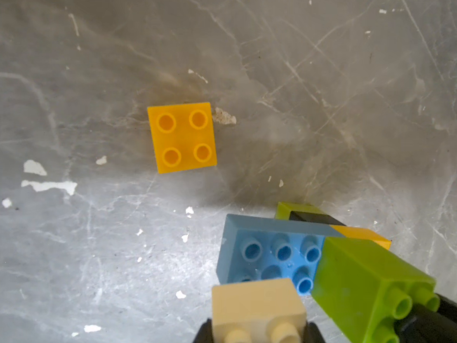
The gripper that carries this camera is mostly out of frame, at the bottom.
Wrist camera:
### In the eye-in-hand camera, how far vertically is the long blue brick at column 268, row 248 from the gripper's approach line?
Up: 1.2 centimetres

### Is the lime green brick at column 369, row 287 less than 10 centimetres from the gripper's fingertips? Write 1 for yes and 0 for no.
1

### Per the end effector's camera, does it need to go up or down to point at the yellow lego brick at column 182, row 132?
Up

### Align with the yellow lego brick at column 182, row 132: left or right?
Left

### distance from camera to the yellow lego brick at column 182, row 132?
13.4 centimetres

### How far left or right should I steer the arm to line up with the long blue brick at column 268, row 248?
Right: 0.7 centimetres

